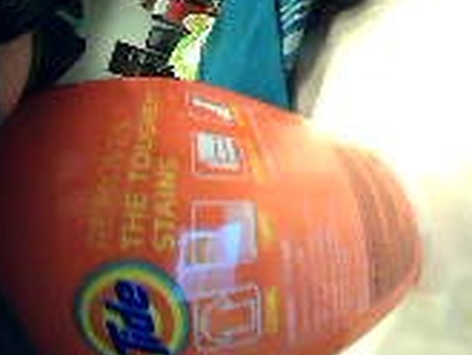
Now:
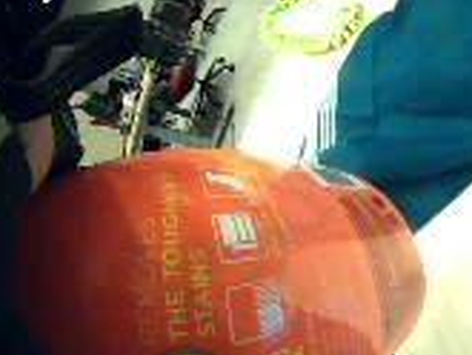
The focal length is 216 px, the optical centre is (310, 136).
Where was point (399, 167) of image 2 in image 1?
hidden
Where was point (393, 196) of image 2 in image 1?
hidden
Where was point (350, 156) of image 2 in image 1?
hidden
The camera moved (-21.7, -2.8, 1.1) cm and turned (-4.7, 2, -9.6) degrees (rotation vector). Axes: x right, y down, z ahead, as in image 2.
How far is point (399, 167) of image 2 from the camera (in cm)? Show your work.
Same point in image 1: hidden, so can't triangulate
Depth: about 20.6 cm
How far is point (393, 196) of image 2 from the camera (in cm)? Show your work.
Same point in image 1: hidden, so can't triangulate
Depth: about 21.5 cm
